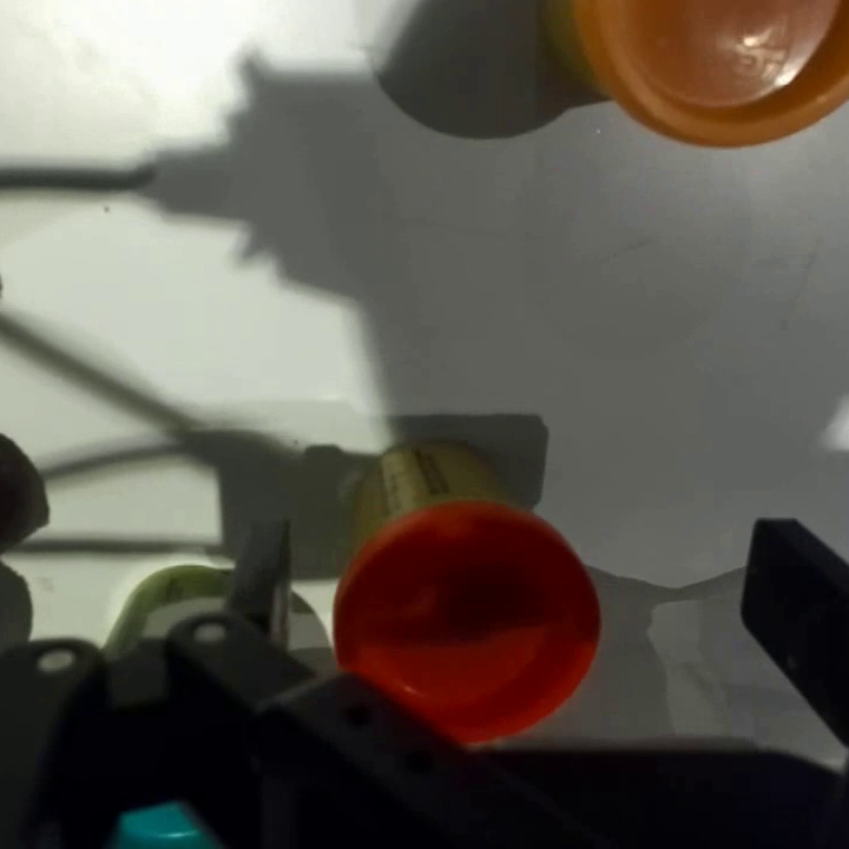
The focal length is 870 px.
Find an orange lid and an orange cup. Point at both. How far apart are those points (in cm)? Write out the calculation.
Orange lid: pixel (467, 611), depth ≈ 16.6 cm
Orange cup: pixel (729, 72), depth ≈ 13.1 cm
Gap in the image plane ≈ 9.5 cm
Depth gap = 16.6 − 13.1 = 3.5 cm
Straight-line distance = √(gap in the image plane² + depth gap²) = √(9.5² + 3.5²) = 10.1 cm
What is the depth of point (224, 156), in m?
0.182
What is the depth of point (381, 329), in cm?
19.9
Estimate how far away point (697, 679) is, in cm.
23.8
